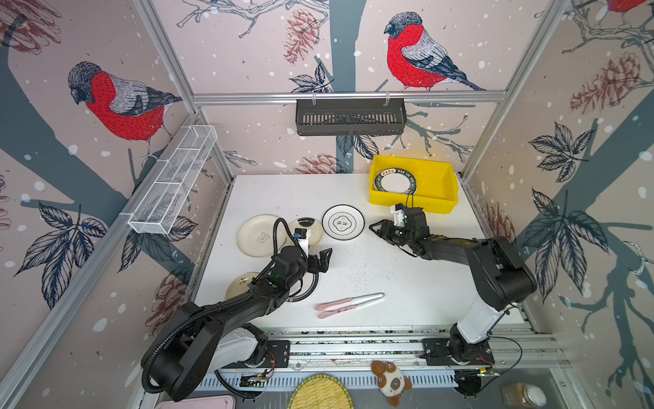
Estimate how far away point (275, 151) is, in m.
1.190
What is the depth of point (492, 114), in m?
1.032
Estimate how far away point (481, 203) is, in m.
1.160
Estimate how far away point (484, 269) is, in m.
0.494
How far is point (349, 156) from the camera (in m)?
1.219
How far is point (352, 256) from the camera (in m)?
0.965
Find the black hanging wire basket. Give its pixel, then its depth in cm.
(348, 119), 108.5 cm
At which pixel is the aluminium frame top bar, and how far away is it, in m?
(479, 97), 0.965 m
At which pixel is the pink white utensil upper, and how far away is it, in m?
(320, 306), 0.819 m
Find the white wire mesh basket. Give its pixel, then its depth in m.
(197, 140), 0.947 m
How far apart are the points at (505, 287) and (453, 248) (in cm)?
14.5
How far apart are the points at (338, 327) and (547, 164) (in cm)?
83.7
